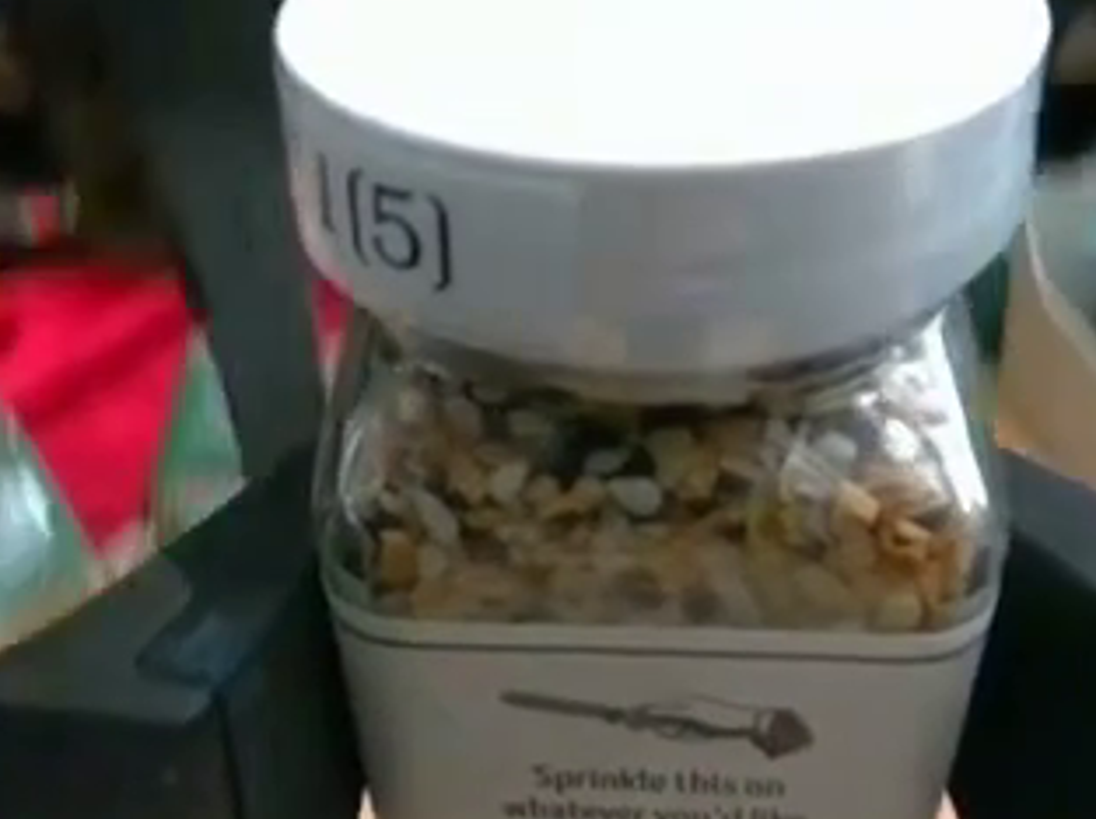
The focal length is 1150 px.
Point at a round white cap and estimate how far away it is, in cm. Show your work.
Pixel: (656, 96)
Edge pixels: (288, 131), (1031, 131)
Size in the image = 1031 - 288 = 743 px
Real size ~ 3.9 cm
Distance = focal length * real size / size in the image = 1150 * 3.9 / 743 = 6.0 cm
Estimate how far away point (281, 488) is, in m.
0.086
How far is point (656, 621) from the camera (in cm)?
6.3
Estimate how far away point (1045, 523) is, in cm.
7.8
